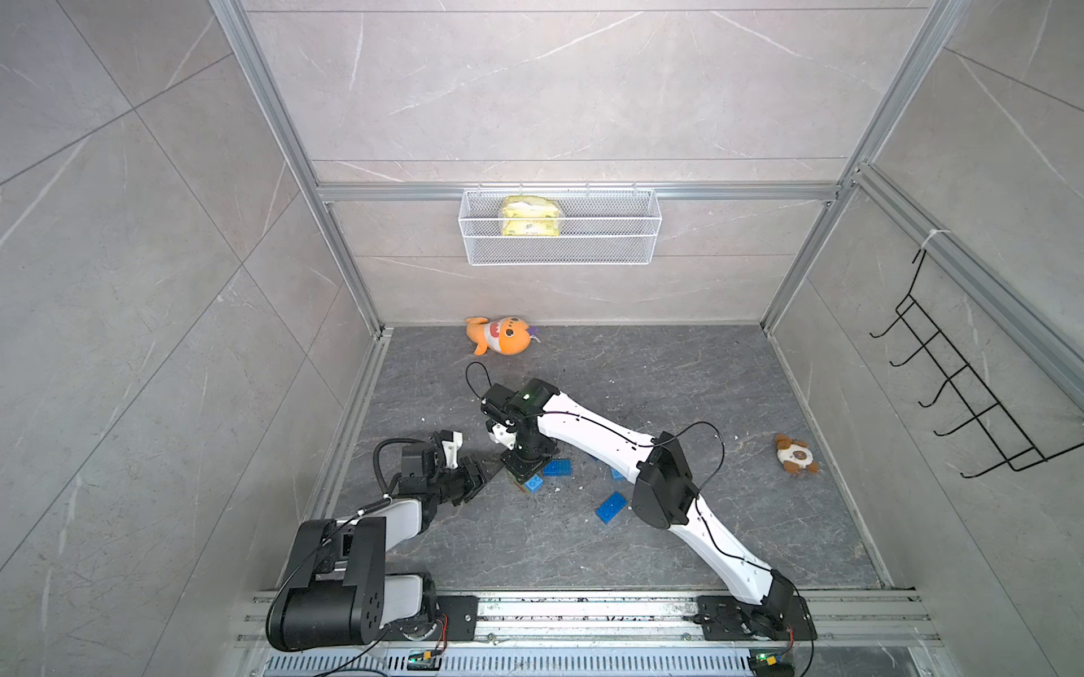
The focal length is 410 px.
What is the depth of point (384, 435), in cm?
100.3
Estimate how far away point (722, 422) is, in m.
1.024
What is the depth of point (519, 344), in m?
1.112
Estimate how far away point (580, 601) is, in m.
0.781
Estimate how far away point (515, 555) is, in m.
0.827
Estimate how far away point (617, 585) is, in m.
0.793
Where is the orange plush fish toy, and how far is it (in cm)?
(510, 336), 108.4 cm
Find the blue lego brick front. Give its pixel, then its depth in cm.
(612, 506), 86.8 cm
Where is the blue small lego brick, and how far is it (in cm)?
(558, 467), 92.8 cm
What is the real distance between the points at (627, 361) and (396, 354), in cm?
65.5
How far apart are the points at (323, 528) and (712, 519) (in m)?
0.537
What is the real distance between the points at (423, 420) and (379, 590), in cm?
59.1
